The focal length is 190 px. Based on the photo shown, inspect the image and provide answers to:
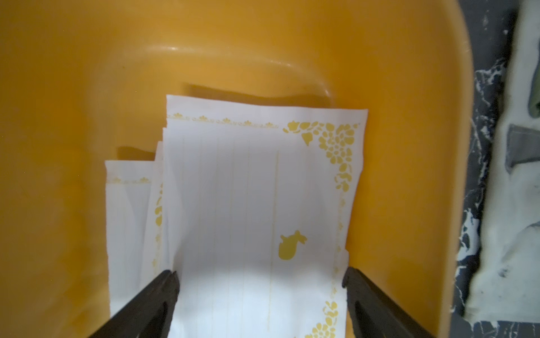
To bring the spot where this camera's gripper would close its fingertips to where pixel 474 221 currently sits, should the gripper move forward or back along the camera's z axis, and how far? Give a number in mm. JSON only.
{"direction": "forward", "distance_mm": 66}

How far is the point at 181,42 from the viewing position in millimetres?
93

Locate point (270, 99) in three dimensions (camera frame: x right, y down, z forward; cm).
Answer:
(0.5, -3.8, 10.8)

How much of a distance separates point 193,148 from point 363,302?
3.98 inches

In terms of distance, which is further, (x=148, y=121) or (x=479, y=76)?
(x=479, y=76)

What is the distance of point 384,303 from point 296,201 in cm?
5.0

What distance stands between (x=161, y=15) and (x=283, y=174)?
0.084 m

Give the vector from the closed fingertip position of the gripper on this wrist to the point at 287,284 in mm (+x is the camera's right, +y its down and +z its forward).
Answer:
(13, 5, 5)

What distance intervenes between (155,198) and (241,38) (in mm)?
87

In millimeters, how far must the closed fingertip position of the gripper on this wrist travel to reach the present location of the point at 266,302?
15

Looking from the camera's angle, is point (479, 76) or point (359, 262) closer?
point (359, 262)

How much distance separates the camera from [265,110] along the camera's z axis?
0.306 ft

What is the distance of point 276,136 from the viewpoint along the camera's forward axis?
94mm

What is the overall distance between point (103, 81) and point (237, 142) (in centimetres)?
6.7

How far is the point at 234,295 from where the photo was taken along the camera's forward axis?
9.7 centimetres

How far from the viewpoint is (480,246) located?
0.163 metres

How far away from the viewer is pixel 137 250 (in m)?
0.099

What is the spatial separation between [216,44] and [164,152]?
0.057 meters

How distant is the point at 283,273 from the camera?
0.099 metres

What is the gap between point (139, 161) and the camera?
0.096 meters

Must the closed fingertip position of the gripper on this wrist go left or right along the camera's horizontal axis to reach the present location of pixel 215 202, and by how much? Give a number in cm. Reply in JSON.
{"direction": "left", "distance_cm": 2.3}

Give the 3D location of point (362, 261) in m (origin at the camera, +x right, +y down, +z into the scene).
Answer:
(0.054, 0.044, 0.100)

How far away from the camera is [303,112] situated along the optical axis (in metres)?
0.096

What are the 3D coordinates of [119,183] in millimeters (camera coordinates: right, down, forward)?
(-73, 6, 96)

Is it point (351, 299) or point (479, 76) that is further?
point (479, 76)
